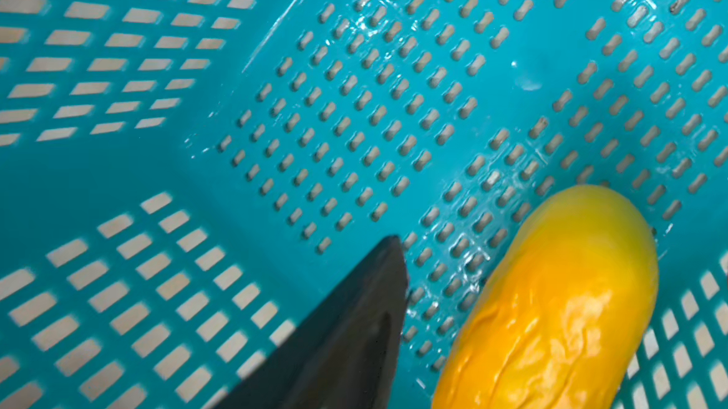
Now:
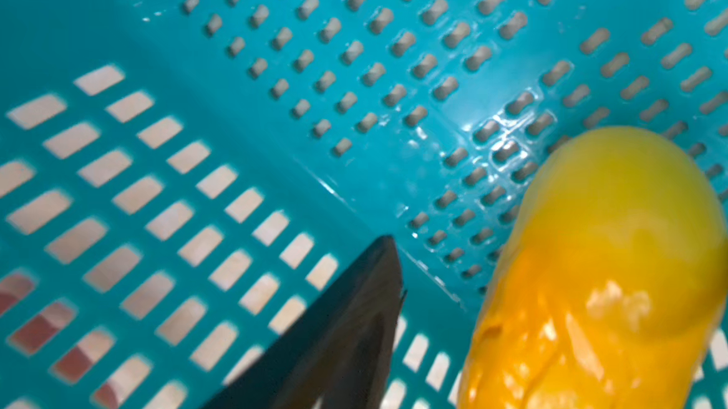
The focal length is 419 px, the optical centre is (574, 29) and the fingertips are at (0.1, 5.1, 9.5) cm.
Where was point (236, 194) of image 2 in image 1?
[241, 287]
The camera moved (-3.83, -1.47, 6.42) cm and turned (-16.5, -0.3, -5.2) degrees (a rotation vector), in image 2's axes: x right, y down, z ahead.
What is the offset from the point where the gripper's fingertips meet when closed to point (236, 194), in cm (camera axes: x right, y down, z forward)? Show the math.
In image 1: (241, 287)
Lens distortion: small, but non-square pixels can throw off triangulation
Depth ≈ 13.3 cm
Right of the camera ≈ -10.7 cm
Down from the camera ≈ 4.9 cm
Offset = (right, down, depth) − fingertips = (-10.7, 4.9, 13.3) − (0.1, 5.1, 9.5) = (-10.8, -0.2, 3.8) cm
Between the fingers? no
